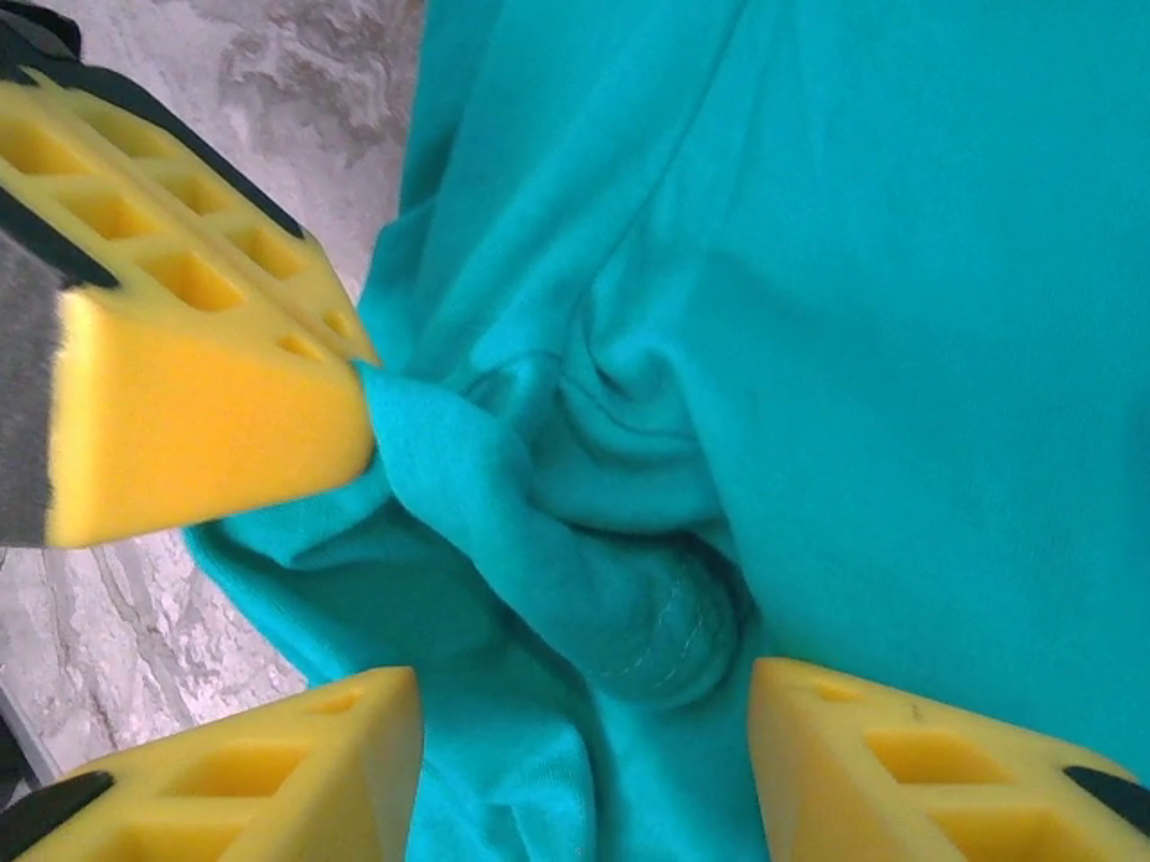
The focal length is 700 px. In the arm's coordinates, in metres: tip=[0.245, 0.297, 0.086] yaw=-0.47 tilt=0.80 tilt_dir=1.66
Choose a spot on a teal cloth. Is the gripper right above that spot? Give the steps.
Teal cloth: pixel (672, 449)
Where the gripper would land: (678, 668)
Offset right in the image ≈ 0.002 m
Offset up in the image ≈ 0.039 m
Image right, in the arm's axes = (cos(yaw), sin(yaw)) = (cos(-0.47), sin(-0.47)) = (0.892, -0.453)
Image up, in the arm's axes = (-sin(yaw), cos(yaw)) = (0.453, 0.892)
Move = offset right * image right + offset up * image up = 0.002 * (0.892, -0.453) + 0.039 * (0.453, 0.892) = (0.019, 0.034) m
Goal = tip + move = (0.245, 0.297) + (0.019, 0.034) = (0.264, 0.331) m
Length of the move = sqrt(0.019^2 + 0.034^2) = 0.039 m
Lined up (within 0.02 m)? 0.039 >= 0.02, so no
